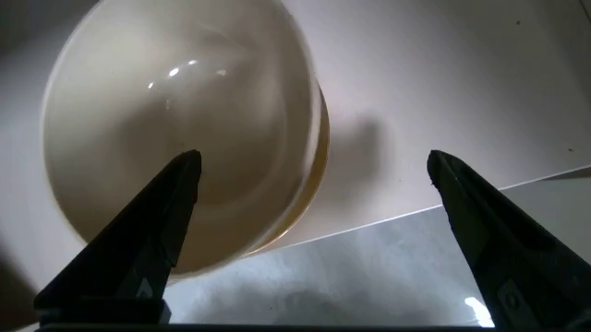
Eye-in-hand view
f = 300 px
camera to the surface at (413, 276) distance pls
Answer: 52.7cm
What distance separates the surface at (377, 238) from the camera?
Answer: 54.8cm
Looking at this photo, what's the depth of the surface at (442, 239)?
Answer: 51.8cm
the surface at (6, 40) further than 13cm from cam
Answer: Yes
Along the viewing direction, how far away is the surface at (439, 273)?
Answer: 51.6cm
